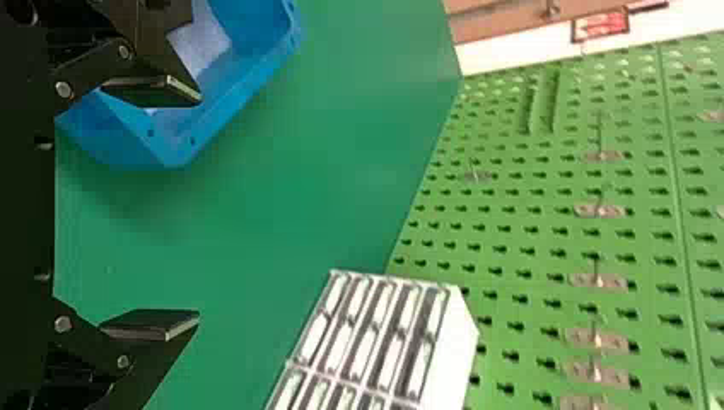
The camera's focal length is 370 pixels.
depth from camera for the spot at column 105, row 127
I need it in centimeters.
27 cm
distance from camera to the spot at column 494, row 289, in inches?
26 in
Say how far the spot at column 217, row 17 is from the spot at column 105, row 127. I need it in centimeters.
22 cm
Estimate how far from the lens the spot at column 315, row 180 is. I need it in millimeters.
597 mm
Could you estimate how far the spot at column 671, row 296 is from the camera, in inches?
21 in
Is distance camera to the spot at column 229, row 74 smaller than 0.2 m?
No
